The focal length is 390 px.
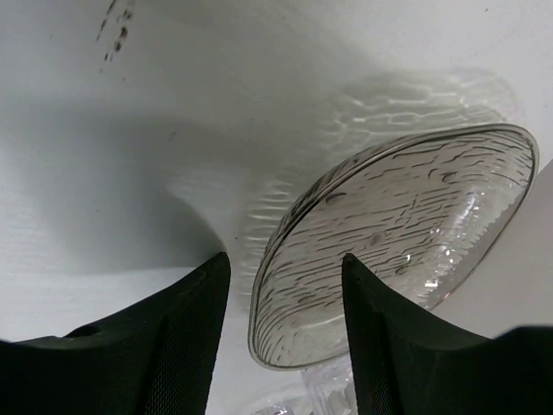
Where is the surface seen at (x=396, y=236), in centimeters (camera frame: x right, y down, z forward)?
(6.0, 1.5, 19.0)

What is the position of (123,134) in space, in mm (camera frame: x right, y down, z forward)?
(-39, -18, 100)

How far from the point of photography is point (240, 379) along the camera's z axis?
8.75 inches

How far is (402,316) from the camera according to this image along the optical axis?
0.274ft

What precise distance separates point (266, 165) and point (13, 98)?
0.221ft

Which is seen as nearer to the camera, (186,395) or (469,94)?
(186,395)

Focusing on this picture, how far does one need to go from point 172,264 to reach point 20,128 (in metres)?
0.065

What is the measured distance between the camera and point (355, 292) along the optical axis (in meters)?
0.109

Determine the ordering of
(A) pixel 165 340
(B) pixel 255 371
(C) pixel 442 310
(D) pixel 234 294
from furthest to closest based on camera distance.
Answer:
(C) pixel 442 310 → (B) pixel 255 371 → (D) pixel 234 294 → (A) pixel 165 340

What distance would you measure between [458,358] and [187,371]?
0.072 m

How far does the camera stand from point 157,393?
7.7 cm

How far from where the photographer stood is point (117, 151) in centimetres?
10.2

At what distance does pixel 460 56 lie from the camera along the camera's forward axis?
130 millimetres

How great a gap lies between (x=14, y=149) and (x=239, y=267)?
8.6cm

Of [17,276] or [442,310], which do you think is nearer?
[17,276]

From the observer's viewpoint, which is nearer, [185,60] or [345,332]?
[185,60]

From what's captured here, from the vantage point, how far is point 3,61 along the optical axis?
0.080 m

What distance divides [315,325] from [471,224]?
102mm

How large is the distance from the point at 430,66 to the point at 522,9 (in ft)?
0.128

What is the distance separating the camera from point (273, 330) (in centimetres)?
19.6

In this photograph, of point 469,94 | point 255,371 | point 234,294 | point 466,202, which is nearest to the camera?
point 469,94

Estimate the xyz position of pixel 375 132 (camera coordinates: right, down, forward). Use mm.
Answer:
(36, -27, 137)

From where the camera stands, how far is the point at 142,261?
0.131 m
